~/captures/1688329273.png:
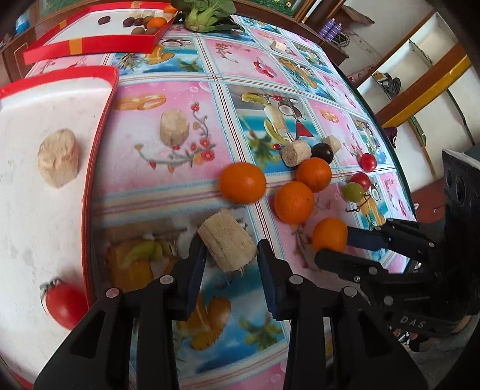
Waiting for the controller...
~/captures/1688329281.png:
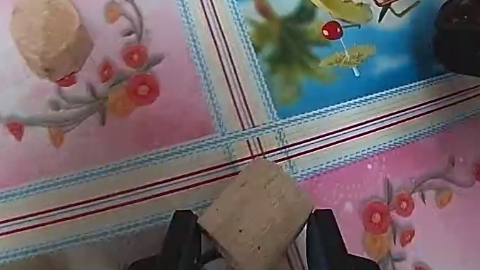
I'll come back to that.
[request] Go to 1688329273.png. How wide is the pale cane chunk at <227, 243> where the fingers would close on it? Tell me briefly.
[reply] I'd put it at 2.7 cm.
